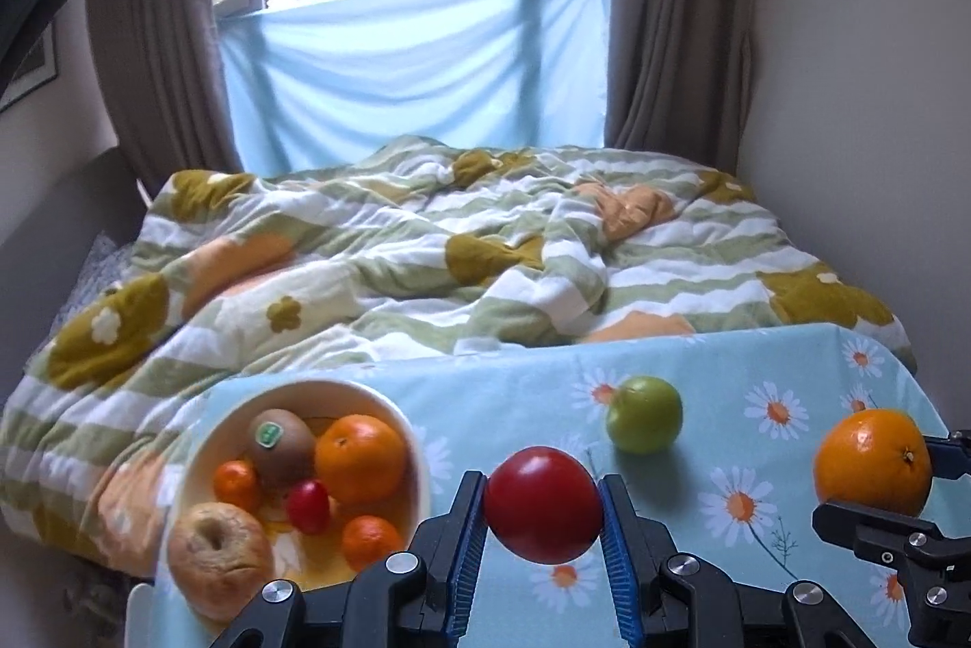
**Which of the image's two halves, right or left, should you print if you want the part of the cream bowl at (298, 400) in the print? Return JSON.**
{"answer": "left"}

**A bar sliding in from the right side of the image would reach which one last, the red apple at (542, 505) or the kiwi at (280, 445)? Return JSON.**
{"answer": "the kiwi"}

**If the rule is 'grab the red apple at (542, 505) unless it is farther from the camera than the kiwi at (280, 445)', should the red apple at (542, 505) be grabbed? Return JSON.**
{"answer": "yes"}

**Sweeping your gaze from the left side of the picture, which of the red apple at (542, 505) or the kiwi at (280, 445) would you notice later? Return JSON.**
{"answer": "the red apple"}

